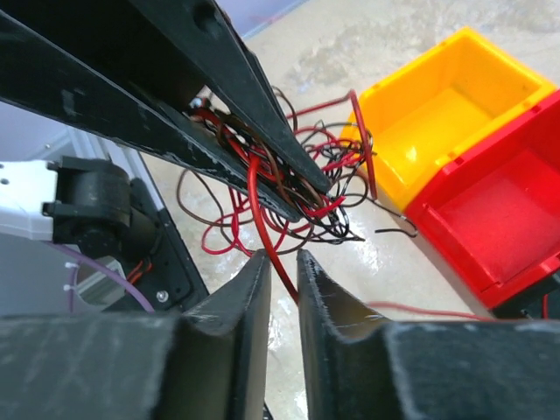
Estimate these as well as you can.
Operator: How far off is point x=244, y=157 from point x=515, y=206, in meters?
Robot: Roughly 0.346 meters.
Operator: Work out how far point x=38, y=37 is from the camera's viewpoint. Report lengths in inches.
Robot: That's 3.3 inches.
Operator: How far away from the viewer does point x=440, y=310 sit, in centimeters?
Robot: About 34.1 centimeters from the camera.
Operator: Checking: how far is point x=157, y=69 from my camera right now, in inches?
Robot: That's 5.1 inches.
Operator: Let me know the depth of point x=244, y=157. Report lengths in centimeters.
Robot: It's about 13.3 centimeters away.
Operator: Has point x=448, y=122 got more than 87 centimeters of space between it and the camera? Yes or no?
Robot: No.
